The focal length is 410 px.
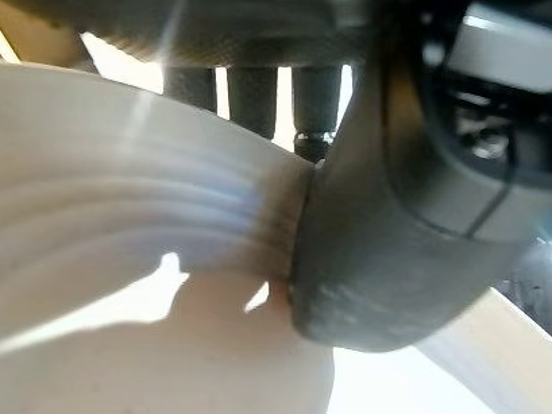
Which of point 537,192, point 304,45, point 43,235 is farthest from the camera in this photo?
point 43,235

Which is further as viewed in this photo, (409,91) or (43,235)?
(43,235)

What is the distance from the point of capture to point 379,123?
56mm

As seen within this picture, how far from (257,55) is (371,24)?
0.88 inches

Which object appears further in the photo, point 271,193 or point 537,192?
point 271,193

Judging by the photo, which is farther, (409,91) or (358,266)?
(358,266)

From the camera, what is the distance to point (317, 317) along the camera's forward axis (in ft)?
0.300

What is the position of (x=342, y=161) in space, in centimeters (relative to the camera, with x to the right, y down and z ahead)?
(1.1, -0.8, 6.7)

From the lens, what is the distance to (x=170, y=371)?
4.04 inches

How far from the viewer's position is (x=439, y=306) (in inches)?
2.95

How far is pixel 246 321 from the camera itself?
0.108 m

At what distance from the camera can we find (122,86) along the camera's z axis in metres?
0.084

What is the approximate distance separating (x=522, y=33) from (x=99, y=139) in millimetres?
81

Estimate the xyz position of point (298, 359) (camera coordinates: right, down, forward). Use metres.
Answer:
(0.006, 0.040, 0.111)

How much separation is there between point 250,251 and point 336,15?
65 mm

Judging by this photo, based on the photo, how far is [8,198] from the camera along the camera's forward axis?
0.296ft

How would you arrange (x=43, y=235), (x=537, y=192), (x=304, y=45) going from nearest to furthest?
(x=537, y=192) → (x=304, y=45) → (x=43, y=235)

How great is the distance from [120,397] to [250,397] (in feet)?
0.100

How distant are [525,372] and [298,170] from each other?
0.282 ft

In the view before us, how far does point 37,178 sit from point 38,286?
24mm

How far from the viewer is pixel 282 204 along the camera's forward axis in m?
0.101

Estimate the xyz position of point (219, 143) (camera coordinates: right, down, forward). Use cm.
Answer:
(-1.3, -1.4, 9.3)

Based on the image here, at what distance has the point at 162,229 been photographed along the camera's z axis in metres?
0.103
